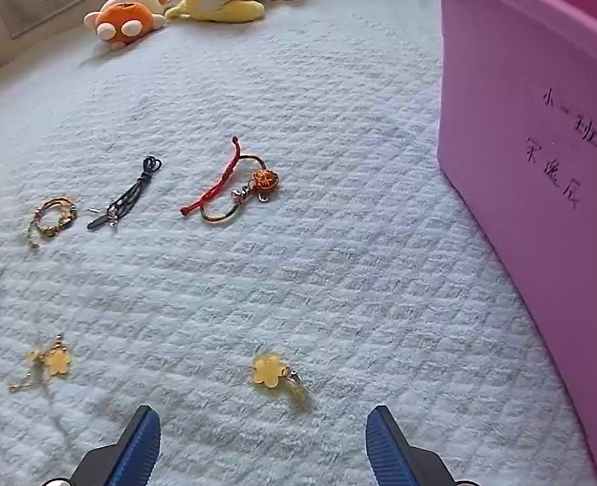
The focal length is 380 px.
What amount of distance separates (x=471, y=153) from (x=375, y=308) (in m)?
0.131

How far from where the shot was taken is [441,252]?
25.7cm

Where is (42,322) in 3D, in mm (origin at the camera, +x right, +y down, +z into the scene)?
(-197, 52, 244)

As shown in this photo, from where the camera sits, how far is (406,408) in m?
0.191

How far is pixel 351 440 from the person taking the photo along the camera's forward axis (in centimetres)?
18.2

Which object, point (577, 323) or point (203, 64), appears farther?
point (203, 64)

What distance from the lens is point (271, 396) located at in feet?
0.656

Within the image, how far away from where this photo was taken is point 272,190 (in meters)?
0.307

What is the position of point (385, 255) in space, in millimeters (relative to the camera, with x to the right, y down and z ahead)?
(60, 7, 260)

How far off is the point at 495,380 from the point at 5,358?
353mm

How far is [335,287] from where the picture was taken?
246mm

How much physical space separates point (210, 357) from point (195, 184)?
0.160m

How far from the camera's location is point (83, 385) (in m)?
0.210

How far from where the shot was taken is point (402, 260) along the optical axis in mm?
257

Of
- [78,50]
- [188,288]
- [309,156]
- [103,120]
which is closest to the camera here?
[188,288]

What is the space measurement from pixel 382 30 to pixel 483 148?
0.402 metres

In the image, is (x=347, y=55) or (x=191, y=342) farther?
(x=347, y=55)

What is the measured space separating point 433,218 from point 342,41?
357mm

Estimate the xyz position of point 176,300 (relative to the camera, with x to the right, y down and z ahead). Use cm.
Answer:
(-8.1, 3.7, 24.5)

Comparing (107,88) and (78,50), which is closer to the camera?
(107,88)

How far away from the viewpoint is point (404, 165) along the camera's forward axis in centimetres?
31.9

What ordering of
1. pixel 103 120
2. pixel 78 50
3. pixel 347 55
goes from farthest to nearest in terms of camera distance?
pixel 78 50 → pixel 347 55 → pixel 103 120

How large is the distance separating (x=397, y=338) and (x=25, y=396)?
0.853ft
